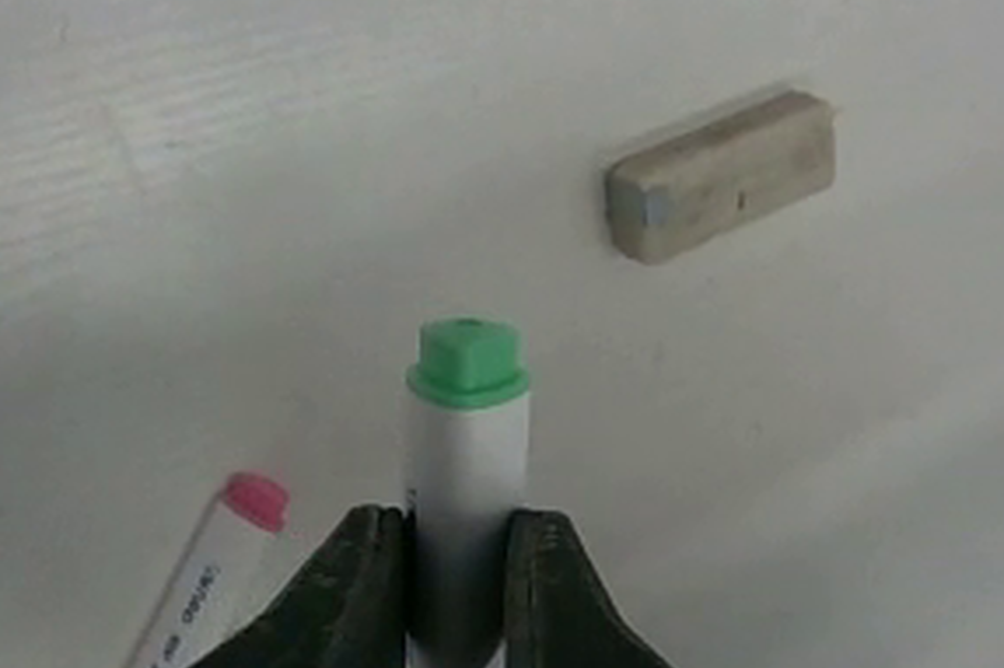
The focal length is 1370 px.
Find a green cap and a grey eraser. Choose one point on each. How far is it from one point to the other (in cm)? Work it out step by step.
Green cap: at (474, 361), depth: about 13.6 cm
Grey eraser: at (753, 162), depth: about 28.6 cm
Gap across the image: about 7.0 cm
Depth gap = 28.6 - 13.6 = 15.0 cm
Distance = sqrt(gap across the image^2 + depth gap^2) = sqrt(7.0^2 + 15.0^2) = 16.6 cm
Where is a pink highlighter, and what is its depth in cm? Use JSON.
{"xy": [215, 575], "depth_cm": 25.9}
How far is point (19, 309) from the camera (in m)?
0.220
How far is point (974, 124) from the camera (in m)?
0.339
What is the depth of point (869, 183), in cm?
32.5
